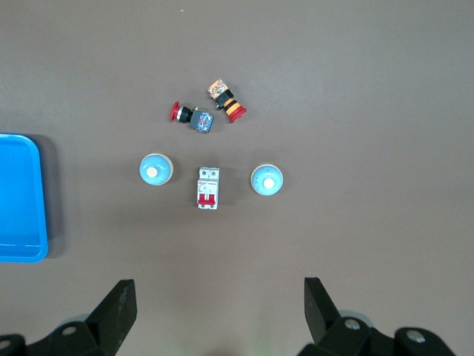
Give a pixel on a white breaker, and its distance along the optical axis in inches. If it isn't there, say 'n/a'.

x=208, y=188, 21 inches

